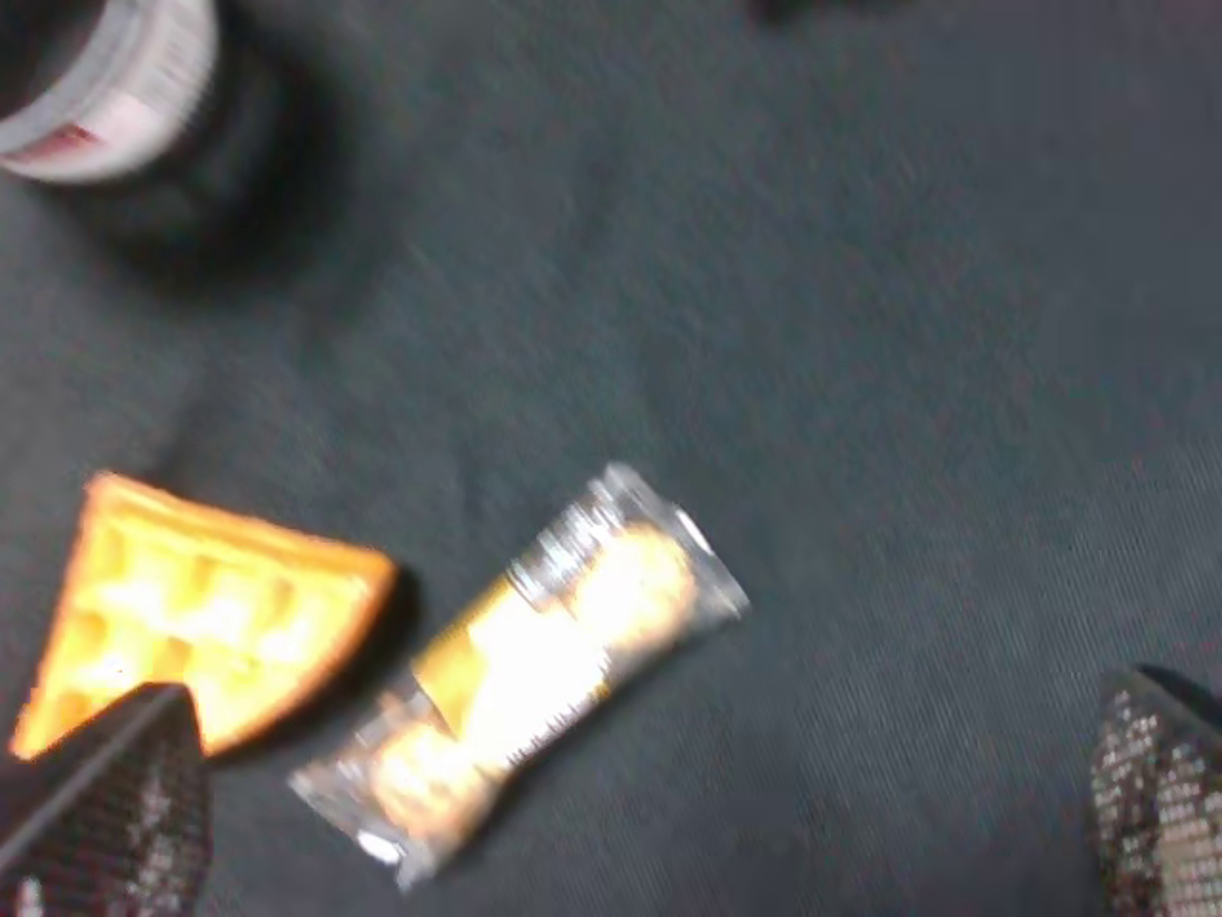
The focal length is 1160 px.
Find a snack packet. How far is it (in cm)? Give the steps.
Position in the image: (518, 671)
Opposite edges: (363, 847), (692, 522)
Span in pixels = √((692 - 363)² + (847 - 522)²) = 462 px
Actual span ≈ 13.6 cm
Distance = focal length × actual span / span in pixels = 1160 × 13.6 / 462 = 34.1 cm
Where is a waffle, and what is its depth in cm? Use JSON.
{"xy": [191, 606], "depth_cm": 32.1}
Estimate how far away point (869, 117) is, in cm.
34.6
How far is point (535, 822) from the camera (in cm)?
36.8
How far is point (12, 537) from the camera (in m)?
0.345
